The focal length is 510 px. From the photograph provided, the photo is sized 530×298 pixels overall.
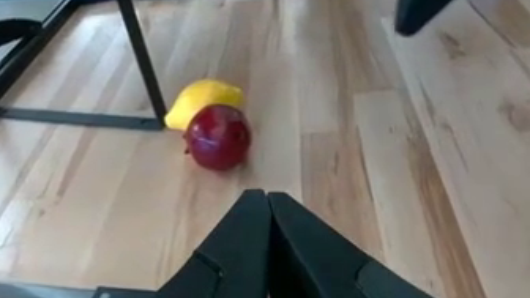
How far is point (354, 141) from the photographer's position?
1.255ft

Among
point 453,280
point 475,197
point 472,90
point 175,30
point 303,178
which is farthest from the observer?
point 175,30

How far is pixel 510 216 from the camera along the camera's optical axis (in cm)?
30.2

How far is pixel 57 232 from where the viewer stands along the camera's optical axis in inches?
13.63

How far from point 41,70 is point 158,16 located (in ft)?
0.571

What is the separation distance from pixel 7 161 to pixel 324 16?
1.207 ft

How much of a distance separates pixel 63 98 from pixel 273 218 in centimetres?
48.0

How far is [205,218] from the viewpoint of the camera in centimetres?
33.7

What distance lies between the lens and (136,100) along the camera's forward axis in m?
0.487

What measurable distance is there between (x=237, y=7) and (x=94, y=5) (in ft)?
0.841

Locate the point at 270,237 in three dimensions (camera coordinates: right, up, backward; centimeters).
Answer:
(0.1, -1.5, -8.6)

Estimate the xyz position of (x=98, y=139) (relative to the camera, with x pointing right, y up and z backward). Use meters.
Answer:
(-0.147, 0.008, -0.440)

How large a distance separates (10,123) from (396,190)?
1.240 ft

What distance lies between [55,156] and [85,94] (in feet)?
0.365

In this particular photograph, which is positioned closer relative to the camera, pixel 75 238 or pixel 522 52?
pixel 75 238

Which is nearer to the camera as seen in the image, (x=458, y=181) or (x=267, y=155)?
(x=458, y=181)

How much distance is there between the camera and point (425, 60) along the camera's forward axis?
464mm

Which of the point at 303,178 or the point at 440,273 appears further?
the point at 303,178

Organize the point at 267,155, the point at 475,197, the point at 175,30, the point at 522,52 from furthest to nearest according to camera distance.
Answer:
the point at 175,30
the point at 522,52
the point at 267,155
the point at 475,197

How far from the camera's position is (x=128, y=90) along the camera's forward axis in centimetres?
51.0

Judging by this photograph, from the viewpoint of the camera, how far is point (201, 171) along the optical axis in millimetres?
380

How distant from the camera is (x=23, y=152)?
0.442 metres

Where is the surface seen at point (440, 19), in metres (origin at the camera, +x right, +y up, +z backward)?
(0.177, 0.131, -0.529)
